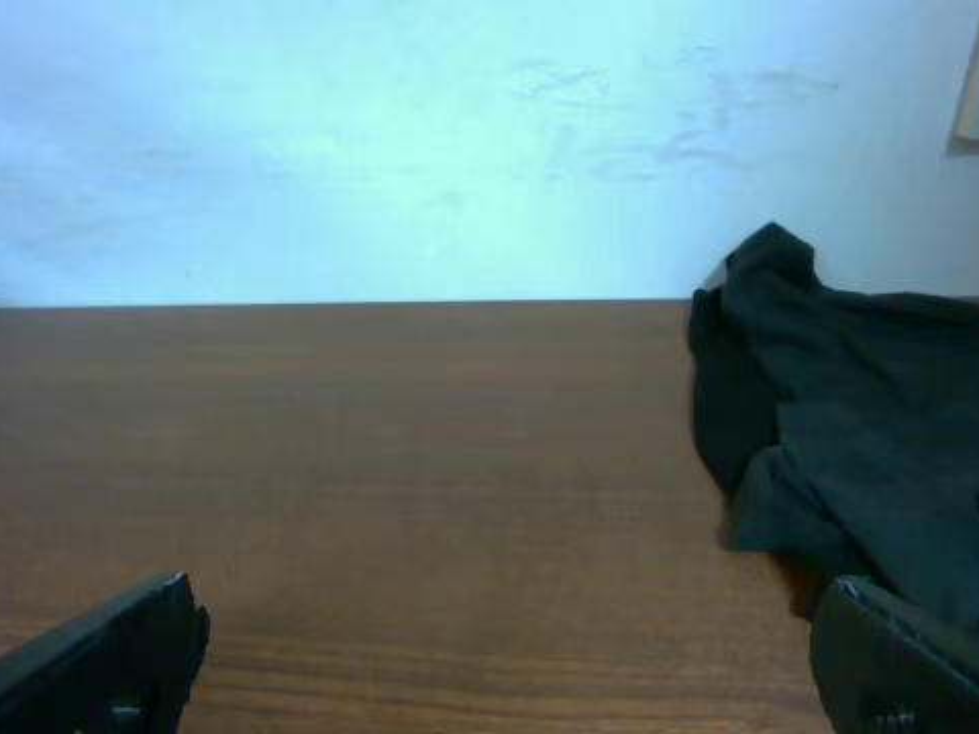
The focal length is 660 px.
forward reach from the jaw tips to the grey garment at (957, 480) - 20 cm
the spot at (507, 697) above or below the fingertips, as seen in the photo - below
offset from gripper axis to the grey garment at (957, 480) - 22 cm to the right, 12 cm down
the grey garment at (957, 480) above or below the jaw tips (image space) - above
